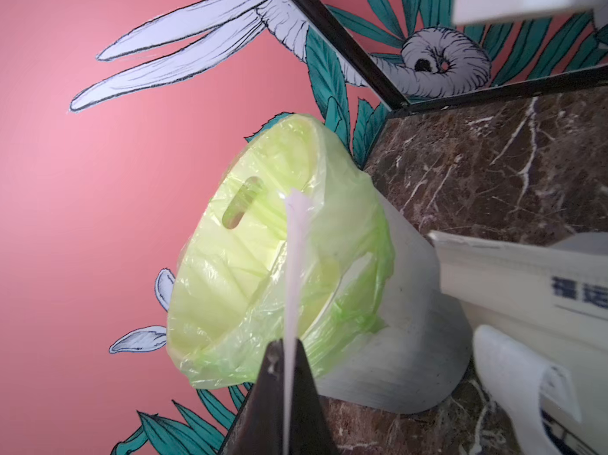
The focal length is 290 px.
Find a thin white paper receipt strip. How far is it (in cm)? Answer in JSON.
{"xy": [520, 376], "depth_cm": 10.0}
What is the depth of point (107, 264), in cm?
52.6
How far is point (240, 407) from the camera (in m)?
0.637
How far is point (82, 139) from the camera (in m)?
0.503
